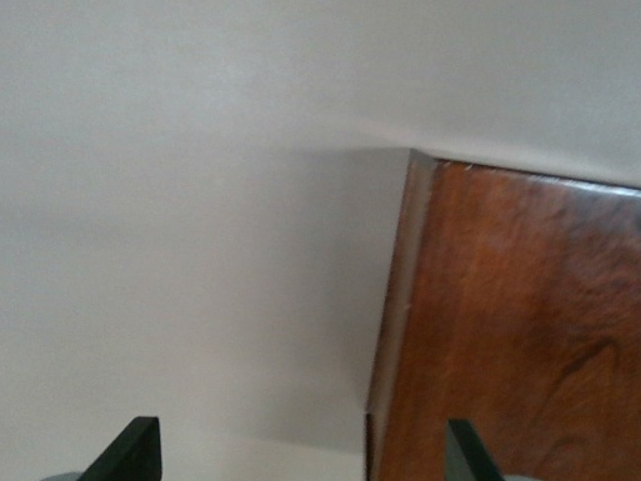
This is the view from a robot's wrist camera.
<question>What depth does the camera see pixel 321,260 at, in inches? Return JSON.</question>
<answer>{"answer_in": 23.2}</answer>
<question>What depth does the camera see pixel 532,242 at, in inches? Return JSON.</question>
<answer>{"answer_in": 13.7}</answer>
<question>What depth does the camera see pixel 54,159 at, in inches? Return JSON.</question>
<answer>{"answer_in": 23.4}</answer>
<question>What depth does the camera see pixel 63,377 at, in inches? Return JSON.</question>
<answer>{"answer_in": 26.0}</answer>
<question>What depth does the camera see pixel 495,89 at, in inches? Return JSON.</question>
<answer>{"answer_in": 20.8}</answer>
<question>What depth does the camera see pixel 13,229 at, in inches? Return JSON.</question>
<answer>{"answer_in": 24.4}</answer>
